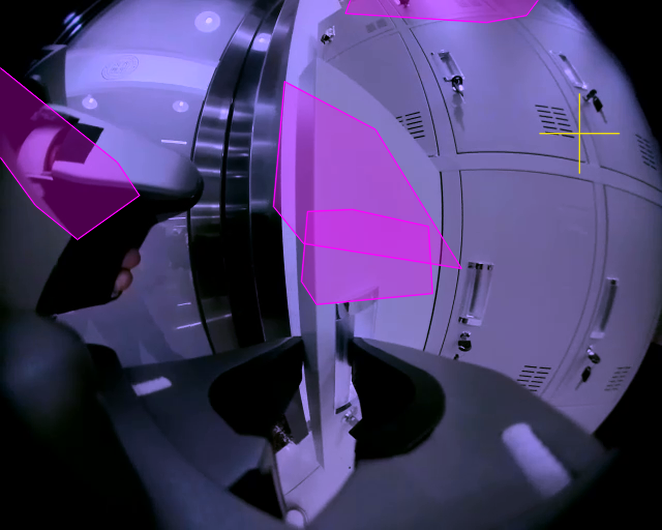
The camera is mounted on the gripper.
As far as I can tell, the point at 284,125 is 11.8 inches from the camera.
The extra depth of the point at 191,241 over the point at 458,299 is 5.1 inches.
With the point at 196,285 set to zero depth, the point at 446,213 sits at -5.5 inches.
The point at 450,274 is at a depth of 8.6 inches.
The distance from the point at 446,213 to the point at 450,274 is 3.9 inches.
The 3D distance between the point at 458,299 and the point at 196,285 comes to 23.5 inches.
